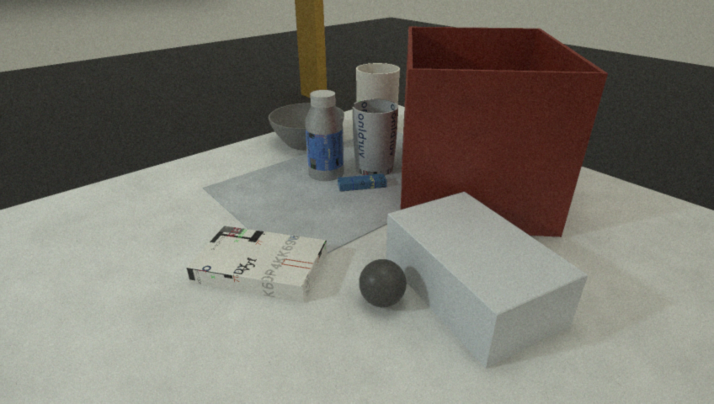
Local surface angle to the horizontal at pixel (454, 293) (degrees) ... 90°
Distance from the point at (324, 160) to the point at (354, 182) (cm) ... 4.8 centimeters
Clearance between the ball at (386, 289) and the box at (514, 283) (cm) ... 1.1 centimeters
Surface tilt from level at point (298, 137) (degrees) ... 64°
